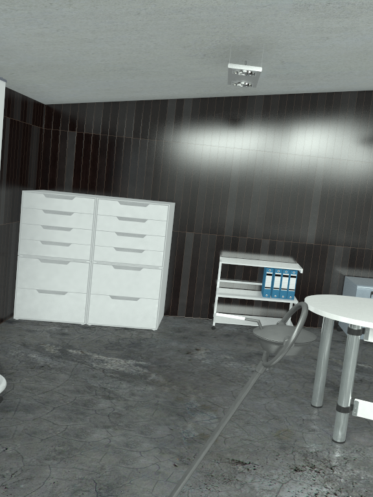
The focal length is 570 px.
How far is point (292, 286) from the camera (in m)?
5.679
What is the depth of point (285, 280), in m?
5.672
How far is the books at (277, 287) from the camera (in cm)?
570.2
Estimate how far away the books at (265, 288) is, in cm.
569.5
